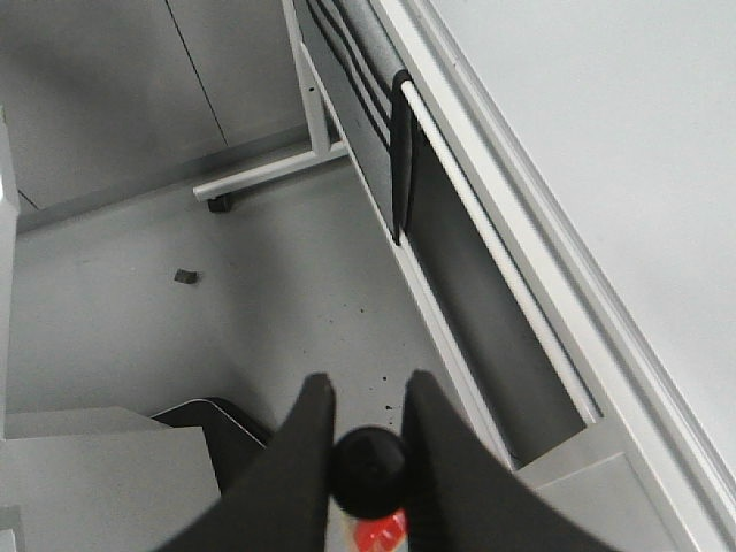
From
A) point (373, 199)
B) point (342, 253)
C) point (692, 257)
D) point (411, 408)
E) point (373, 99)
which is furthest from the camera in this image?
point (342, 253)

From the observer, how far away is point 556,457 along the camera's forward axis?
40.2 cm

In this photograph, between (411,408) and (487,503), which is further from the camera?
(411,408)

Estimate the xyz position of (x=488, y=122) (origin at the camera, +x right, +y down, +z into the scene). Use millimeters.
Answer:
(64, -78, 313)

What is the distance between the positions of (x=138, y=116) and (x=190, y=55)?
0.163 metres

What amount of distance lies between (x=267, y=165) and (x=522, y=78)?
3.203 feet

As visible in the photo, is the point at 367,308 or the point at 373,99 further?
the point at 367,308

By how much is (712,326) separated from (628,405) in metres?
0.093

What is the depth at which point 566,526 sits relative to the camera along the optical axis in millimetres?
64

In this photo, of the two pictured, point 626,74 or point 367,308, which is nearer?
point 626,74

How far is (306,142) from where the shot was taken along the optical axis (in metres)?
1.198

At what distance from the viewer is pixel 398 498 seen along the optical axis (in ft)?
0.305

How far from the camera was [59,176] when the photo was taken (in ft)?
3.533

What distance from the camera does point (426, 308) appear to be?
67.6cm

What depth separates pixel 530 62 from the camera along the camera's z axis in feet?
0.843

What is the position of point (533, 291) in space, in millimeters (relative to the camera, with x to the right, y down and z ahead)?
(94, 16, 330)

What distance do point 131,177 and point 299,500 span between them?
119.3cm

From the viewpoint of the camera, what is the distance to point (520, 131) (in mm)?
288

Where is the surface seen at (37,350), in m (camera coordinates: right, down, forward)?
(-0.637, 0.164, 1.080)

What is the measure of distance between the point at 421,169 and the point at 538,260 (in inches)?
9.54

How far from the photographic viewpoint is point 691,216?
192 millimetres

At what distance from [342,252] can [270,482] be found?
3.545ft

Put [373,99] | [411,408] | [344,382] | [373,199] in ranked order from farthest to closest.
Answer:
1. [344,382]
2. [373,199]
3. [373,99]
4. [411,408]
